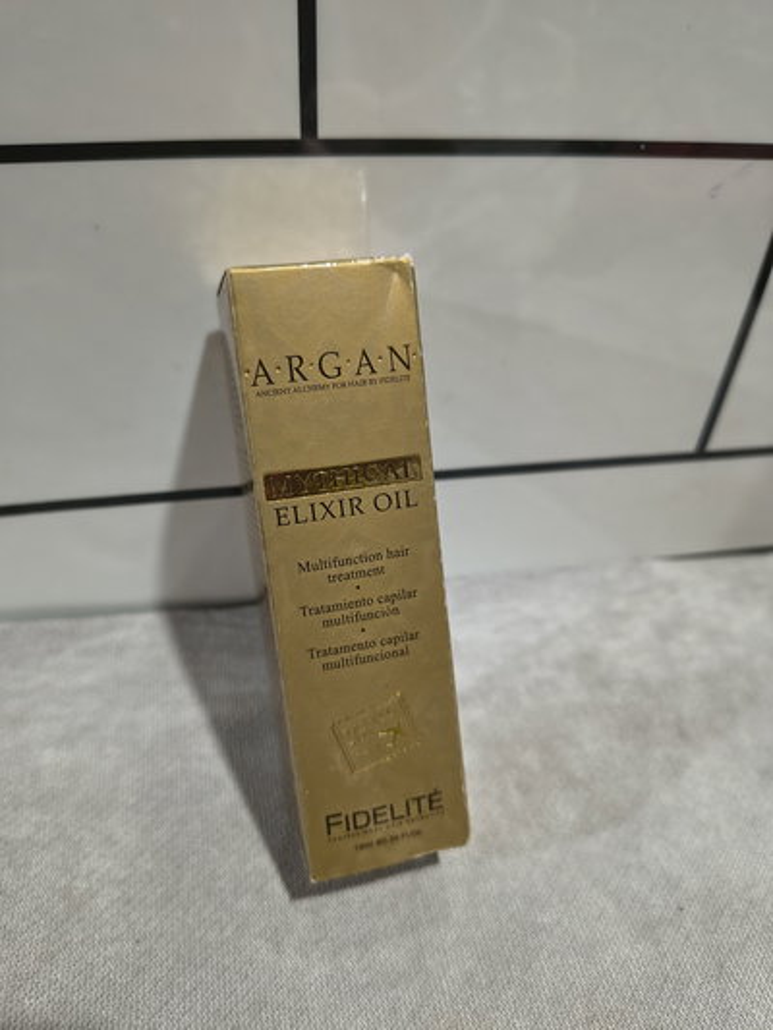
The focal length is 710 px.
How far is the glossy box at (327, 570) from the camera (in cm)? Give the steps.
Opposite edges: (315, 264), (375, 872)
True size ≈ 11.9 cm
Size in the image = sqrt((375 - 315)^2 + (872 - 264)^2) = 611 px
Distance = focal length * true size / size in the image = 710 * 11.9 / 611 = 13.8 cm
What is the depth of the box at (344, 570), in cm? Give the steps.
Opposite edges: (309, 263), (379, 872)
True size ≈ 11.9 cm
Size in the image = sqrt((379 - 309)^2 + (872 - 263)^2) = 613 px
Distance = focal length * true size / size in the image = 710 * 11.9 / 613 = 13.8 cm
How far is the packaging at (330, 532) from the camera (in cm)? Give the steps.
Opposite edges: (314, 262), (377, 872)
True size ≈ 12.0 cm
Size in the image = sqrt((377 - 314)^2 + (872 - 262)^2) = 613 px
Distance = focal length * true size / size in the image = 710 * 12.0 / 613 = 13.9 cm
